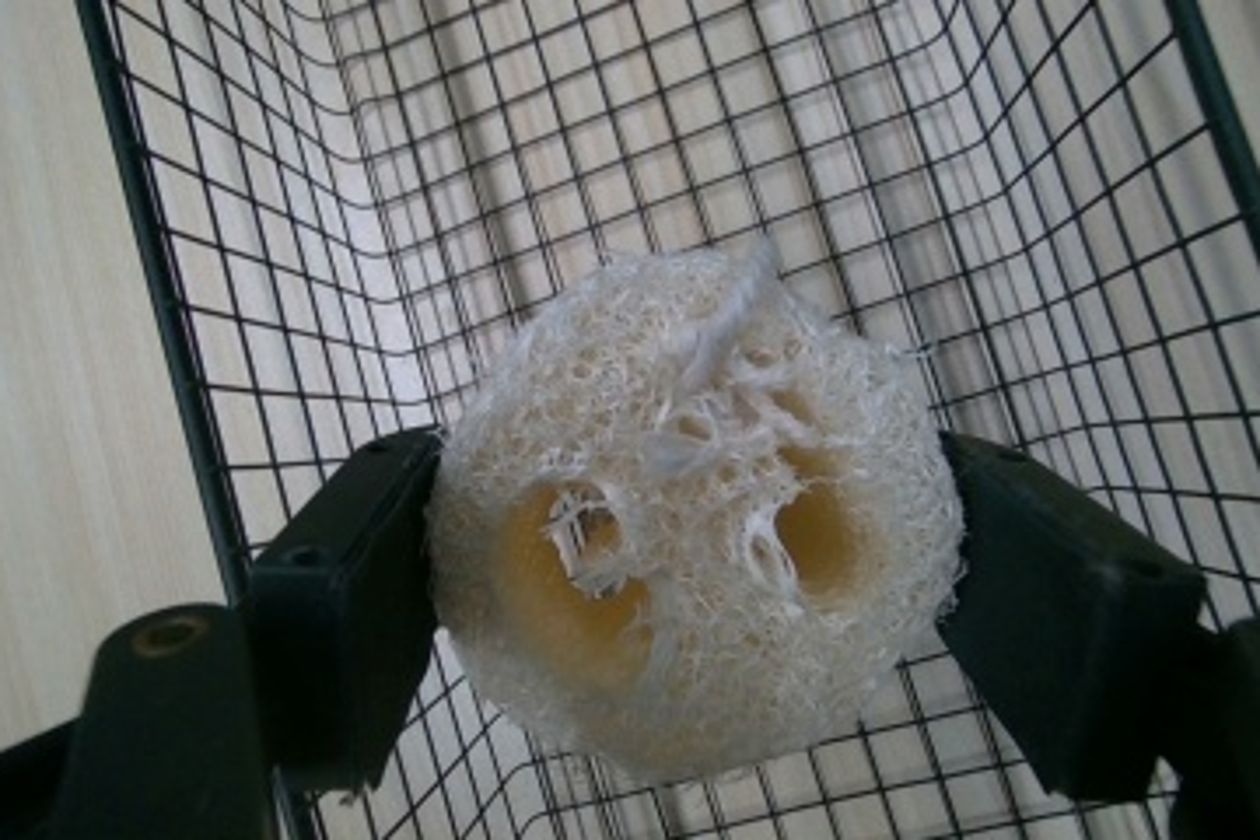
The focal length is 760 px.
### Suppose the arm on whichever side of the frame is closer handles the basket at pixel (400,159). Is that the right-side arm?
No.

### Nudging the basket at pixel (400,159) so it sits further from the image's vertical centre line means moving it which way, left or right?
Left.

